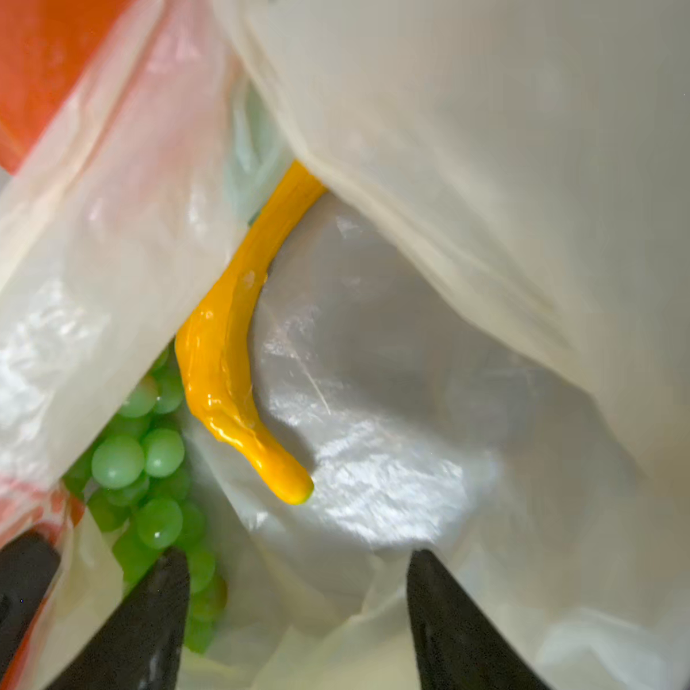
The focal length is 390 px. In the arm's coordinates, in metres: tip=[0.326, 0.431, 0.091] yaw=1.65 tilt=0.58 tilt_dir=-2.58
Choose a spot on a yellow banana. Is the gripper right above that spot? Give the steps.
Yellow banana: pixel (232, 357)
Where the gripper would land: (346, 477)
Error right in the picture ~ -0.043 m
Error up in the picture ~ 0.048 m
Picture right, in the arm's axes = (cos(yaw), sin(yaw)) = (cos(1.65), sin(1.65)) = (-0.079, 0.997)
Picture up, in the arm's axes = (-sin(yaw), cos(yaw)) = (-0.997, -0.079)
Move = error right * picture right + error up * picture up = -0.043 * (-0.079, 0.997) + 0.048 * (-0.997, -0.079) = (-0.044, -0.047) m
New position = tip + move = (0.326, 0.431) + (-0.044, -0.047) = (0.282, 0.384) m
Distance to move = sqrt((-0.044)**2 + (-0.047)**2) = 0.064 m
Lined up (within 0.02 m)? 0.064 >= 0.02, so no
